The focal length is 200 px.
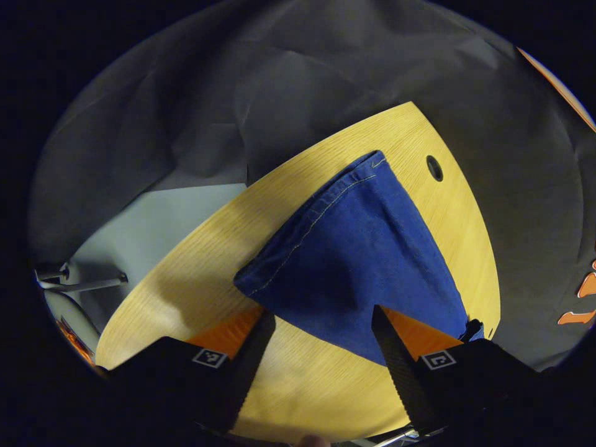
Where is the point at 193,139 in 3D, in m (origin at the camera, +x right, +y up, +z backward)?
(-0.329, 0.288, -0.498)

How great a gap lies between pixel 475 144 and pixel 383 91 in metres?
0.242

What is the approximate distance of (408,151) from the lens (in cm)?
25.2

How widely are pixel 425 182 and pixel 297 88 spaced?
1.180 feet

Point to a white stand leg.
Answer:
(83, 285)

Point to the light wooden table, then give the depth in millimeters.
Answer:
(194, 292), 124 millimeters

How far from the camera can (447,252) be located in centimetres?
24.1

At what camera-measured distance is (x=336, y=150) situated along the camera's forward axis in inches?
7.61

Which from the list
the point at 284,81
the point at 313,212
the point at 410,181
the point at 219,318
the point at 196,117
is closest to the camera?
the point at 219,318

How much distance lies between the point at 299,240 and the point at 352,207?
0.063 meters

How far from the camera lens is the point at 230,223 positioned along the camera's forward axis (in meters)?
0.144

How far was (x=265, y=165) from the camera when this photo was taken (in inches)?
24.15

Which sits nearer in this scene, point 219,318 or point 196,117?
point 219,318

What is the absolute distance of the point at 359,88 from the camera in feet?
1.074

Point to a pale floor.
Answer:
(144, 230)

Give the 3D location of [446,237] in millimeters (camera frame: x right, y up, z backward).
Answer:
(229, -24, -246)

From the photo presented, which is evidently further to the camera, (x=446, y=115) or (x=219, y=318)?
(x=446, y=115)

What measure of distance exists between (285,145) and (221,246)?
468 mm

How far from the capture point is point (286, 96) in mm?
379

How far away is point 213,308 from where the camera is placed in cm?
12.5
